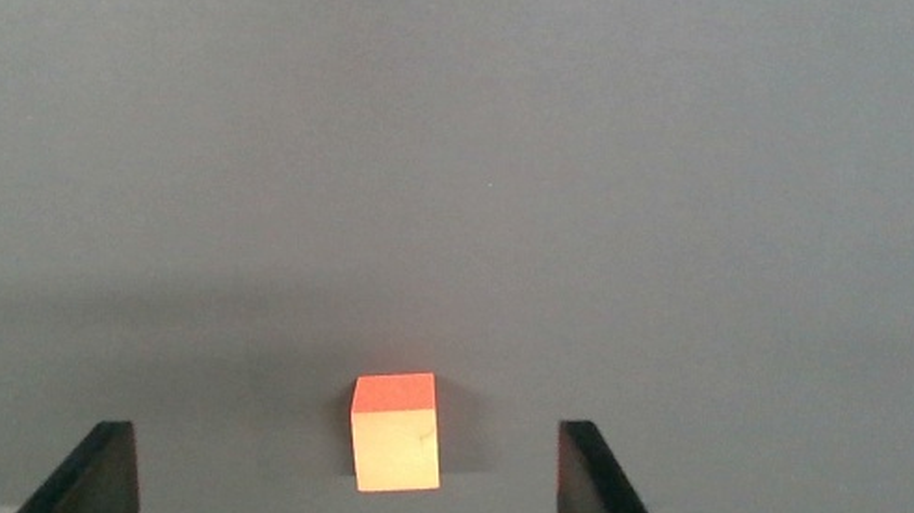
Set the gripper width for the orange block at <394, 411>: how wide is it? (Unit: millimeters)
It measures about 58 millimeters.
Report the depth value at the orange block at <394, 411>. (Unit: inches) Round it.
The camera is 20 inches from the orange block at <394, 411>.
